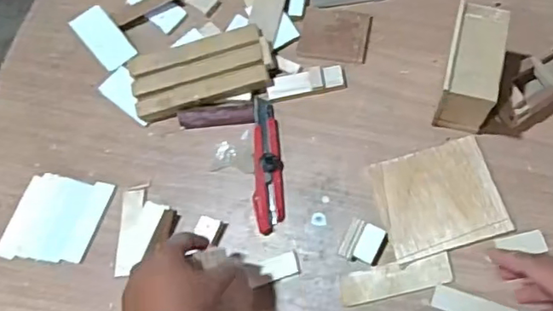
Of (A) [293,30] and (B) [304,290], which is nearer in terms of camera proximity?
(B) [304,290]

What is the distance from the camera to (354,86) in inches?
26.90

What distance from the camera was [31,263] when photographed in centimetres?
70.2

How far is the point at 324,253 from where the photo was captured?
2.097ft

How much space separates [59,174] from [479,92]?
0.506 meters

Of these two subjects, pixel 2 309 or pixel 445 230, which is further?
pixel 2 309

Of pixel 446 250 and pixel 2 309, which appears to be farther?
pixel 2 309

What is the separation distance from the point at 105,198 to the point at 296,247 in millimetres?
237

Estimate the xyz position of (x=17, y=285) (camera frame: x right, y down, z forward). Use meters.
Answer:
(-0.281, 0.139, 0.697)

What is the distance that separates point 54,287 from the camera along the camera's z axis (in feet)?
2.247

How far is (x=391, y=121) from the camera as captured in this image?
665 millimetres

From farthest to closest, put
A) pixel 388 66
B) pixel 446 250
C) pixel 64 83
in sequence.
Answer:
pixel 64 83 → pixel 388 66 → pixel 446 250

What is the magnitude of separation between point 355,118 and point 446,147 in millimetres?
115

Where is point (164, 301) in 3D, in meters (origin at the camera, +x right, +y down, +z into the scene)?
(-0.086, 0.116, 0.491)

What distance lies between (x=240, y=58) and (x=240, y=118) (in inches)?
2.98

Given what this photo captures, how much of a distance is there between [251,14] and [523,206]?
422 millimetres

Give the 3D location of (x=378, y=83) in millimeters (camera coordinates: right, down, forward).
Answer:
(130, -90, 682)

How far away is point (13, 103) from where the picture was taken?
77.5 centimetres

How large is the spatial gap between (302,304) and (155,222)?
185mm

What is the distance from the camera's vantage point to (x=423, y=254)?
0.608 metres

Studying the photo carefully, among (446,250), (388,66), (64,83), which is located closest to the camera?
(446,250)

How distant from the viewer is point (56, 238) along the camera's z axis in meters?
0.701

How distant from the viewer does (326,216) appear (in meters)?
0.652
